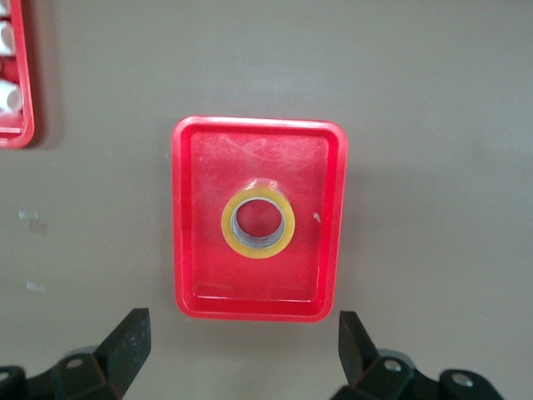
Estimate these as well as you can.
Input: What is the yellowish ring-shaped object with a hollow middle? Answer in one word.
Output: Tape
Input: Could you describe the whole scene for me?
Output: A red rectangular tray holding a roll of yellowish tape sits on a plain grey surface. Part of another red container with white objects in it shows at the upper left. Two black gripper fingers reach in from the bottom corners.
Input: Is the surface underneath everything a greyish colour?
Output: Yes, it's grey.
Input: Are my fingertips within 0.5 meters of the tray @ x=184, y=249?
Output: yep
